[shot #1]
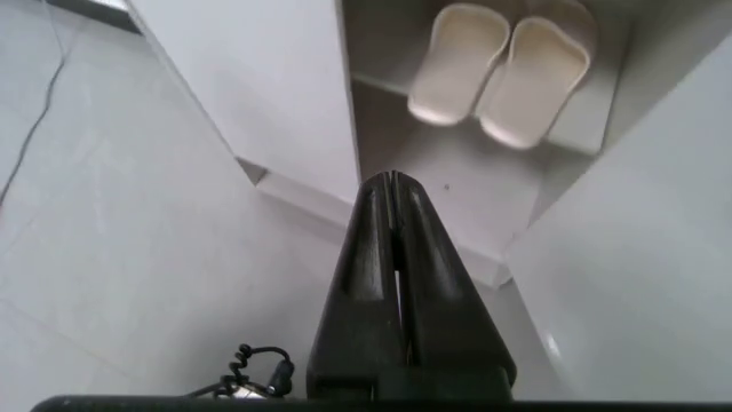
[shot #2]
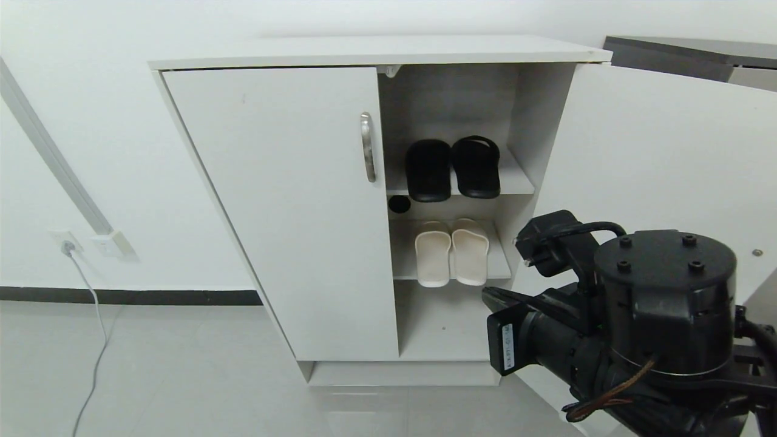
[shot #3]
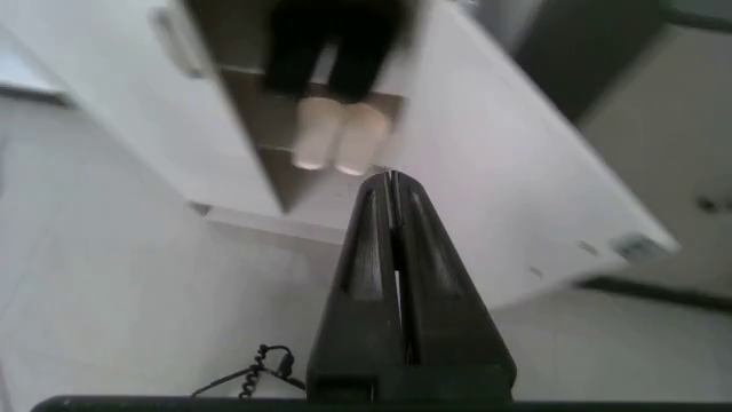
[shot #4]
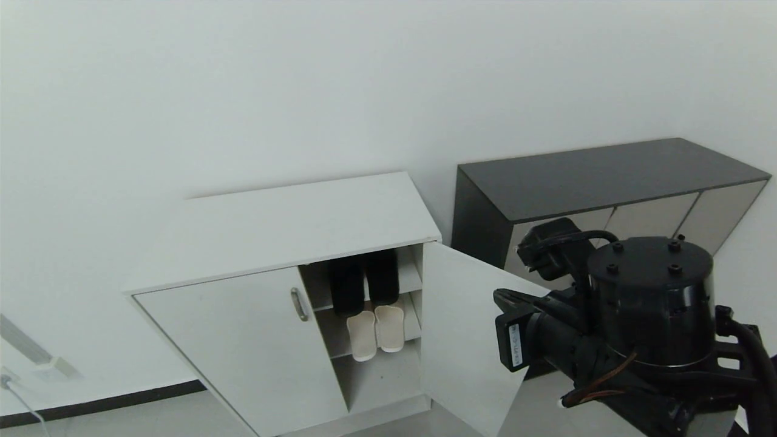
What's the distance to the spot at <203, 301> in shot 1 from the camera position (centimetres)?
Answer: 79.3
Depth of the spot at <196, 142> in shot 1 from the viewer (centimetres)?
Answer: 95.8
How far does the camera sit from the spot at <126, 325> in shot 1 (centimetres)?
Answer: 79.3
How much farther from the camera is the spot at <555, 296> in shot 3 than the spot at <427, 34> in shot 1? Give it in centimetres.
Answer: 56.4
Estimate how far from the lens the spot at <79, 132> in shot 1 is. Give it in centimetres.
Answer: 100.9
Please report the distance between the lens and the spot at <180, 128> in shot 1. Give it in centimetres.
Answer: 98.2
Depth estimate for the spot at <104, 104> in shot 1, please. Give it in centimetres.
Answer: 104.4
